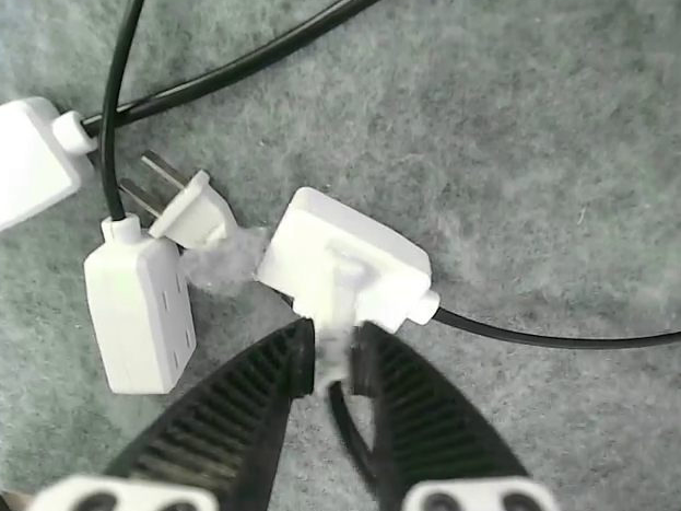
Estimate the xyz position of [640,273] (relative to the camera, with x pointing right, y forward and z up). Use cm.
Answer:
(10.3, 16.8, -0.6)

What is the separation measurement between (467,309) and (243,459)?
0.372 feet

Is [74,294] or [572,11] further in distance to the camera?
[74,294]

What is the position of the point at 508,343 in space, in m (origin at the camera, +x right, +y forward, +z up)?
(0.063, 0.183, -0.033)

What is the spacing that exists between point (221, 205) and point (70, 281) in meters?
0.067

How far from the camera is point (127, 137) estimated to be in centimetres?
15.3

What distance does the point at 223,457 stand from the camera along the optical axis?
0.083 metres

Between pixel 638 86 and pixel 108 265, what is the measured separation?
16.1 cm

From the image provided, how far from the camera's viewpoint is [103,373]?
0.195 m

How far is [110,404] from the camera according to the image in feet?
0.662

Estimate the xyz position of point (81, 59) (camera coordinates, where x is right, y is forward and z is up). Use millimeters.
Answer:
(-74, 143, 56)

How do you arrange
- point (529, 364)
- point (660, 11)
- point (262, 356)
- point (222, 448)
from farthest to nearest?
point (529, 364) > point (660, 11) > point (262, 356) > point (222, 448)

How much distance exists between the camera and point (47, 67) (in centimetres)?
14.5

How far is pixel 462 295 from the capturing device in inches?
6.86

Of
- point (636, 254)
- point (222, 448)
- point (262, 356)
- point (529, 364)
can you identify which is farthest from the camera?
point (529, 364)

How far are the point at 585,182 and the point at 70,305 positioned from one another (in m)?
0.181

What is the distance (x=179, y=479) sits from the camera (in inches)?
3.05

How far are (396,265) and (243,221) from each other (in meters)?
0.059

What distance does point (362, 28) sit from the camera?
13.8cm

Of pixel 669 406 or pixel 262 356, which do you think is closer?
pixel 262 356

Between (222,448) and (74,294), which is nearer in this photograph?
(222,448)

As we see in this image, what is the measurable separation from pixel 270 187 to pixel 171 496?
0.104m

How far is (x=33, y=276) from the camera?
0.578 ft
